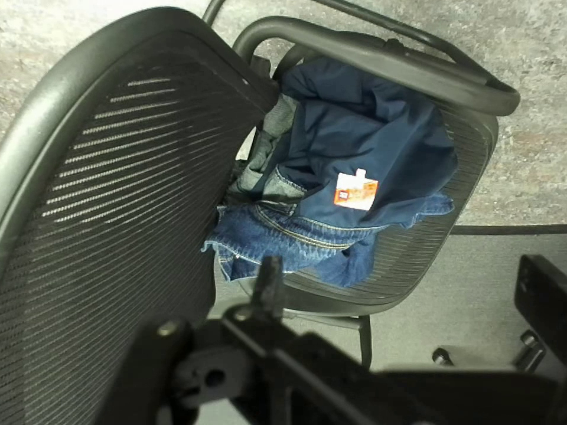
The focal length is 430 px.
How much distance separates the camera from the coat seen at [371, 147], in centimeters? approximately 50.2 cm
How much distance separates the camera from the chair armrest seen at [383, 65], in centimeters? approximately 49.8 cm
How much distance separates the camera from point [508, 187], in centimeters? approximately 134.3 cm
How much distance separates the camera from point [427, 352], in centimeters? approximately 166.6 cm
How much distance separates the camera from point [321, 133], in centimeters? approximately 54.6 cm
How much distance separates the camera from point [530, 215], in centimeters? approximately 139.3 cm
